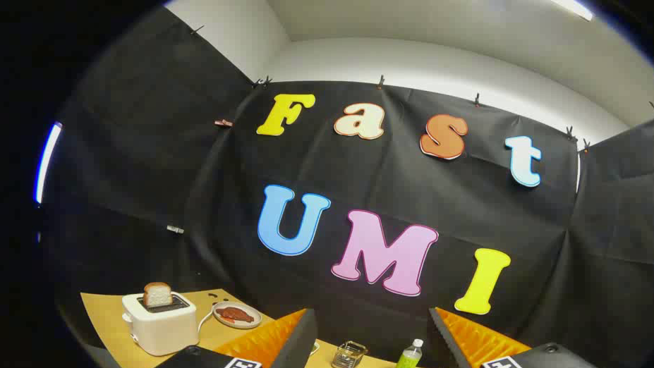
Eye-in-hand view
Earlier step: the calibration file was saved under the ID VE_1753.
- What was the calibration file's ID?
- The calibration file's ID was VE_1753.
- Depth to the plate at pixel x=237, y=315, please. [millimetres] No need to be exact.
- 698 mm
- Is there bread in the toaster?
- Yes, there is.
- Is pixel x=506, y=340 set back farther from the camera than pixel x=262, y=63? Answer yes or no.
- no
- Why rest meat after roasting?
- To keep it juicy.
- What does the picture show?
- A gripper's wide-angle view of a table with a white toaster, a plate of food and a bottle, in front of a black backdrop with colorful letters reading "Fast UMI".
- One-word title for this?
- Letters
